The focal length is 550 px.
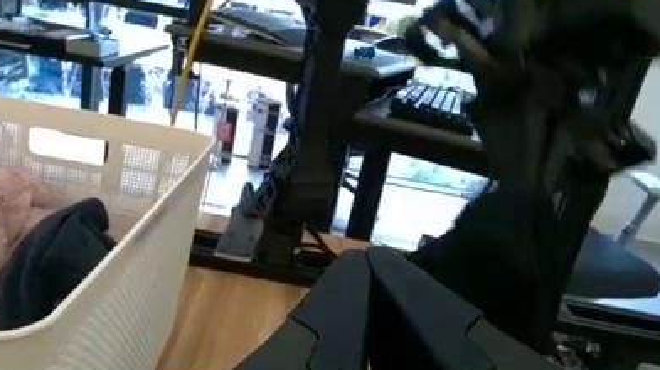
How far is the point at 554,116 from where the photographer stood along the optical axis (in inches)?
13.49

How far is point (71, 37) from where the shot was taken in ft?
6.209

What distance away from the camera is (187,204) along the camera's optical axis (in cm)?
46.8

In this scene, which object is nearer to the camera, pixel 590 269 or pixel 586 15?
pixel 586 15

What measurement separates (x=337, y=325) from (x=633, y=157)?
372mm

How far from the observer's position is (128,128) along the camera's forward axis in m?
0.558

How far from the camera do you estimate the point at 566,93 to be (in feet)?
1.149

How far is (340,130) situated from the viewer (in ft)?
3.376

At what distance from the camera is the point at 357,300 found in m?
0.079

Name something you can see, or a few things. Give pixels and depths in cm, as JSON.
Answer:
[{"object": "bin", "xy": [96, 291], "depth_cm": 26.5}]

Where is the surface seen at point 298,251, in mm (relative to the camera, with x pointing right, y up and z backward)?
(-46, -96, -790)

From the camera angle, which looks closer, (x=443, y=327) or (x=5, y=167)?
(x=443, y=327)

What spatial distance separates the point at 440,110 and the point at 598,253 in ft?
4.061

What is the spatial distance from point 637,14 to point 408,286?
328 mm

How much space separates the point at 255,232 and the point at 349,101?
12.83 inches

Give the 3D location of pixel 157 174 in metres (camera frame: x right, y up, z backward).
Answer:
(-0.184, 0.012, -0.570)

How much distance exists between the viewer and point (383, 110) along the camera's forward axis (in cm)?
107.3

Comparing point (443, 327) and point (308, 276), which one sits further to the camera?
point (308, 276)
